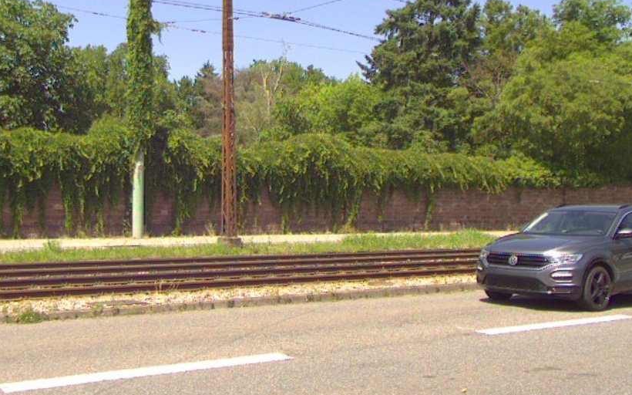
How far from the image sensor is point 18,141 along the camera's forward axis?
2154 cm

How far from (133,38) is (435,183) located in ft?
52.1

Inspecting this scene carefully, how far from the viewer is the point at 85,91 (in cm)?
2615

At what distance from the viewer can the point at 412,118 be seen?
56224 mm

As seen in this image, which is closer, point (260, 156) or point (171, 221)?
point (171, 221)

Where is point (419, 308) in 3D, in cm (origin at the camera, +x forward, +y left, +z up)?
(1086, -137, -147)

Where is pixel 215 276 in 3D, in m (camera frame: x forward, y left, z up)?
(13.26, 1.79, -1.33)

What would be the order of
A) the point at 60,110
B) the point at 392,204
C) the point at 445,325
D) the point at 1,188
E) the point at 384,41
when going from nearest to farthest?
1. the point at 445,325
2. the point at 1,188
3. the point at 60,110
4. the point at 392,204
5. the point at 384,41

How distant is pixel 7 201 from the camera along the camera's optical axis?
2158cm

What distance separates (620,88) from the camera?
40.7 metres

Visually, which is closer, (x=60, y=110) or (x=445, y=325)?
(x=445, y=325)

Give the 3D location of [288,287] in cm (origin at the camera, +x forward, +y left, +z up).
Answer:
(1296, 49, -145)

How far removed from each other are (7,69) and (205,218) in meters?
8.40

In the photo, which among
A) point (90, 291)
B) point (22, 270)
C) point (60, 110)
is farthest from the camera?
point (60, 110)

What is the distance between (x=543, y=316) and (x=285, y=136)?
1916 centimetres

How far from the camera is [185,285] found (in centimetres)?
1278

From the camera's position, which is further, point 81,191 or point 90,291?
point 81,191

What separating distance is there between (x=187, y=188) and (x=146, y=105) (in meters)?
3.29

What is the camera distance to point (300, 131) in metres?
29.6

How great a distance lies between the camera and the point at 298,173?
29.0 meters

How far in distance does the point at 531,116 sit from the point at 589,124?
10.6ft

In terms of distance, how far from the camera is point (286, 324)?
9.06 meters

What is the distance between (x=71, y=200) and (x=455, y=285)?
1356 cm
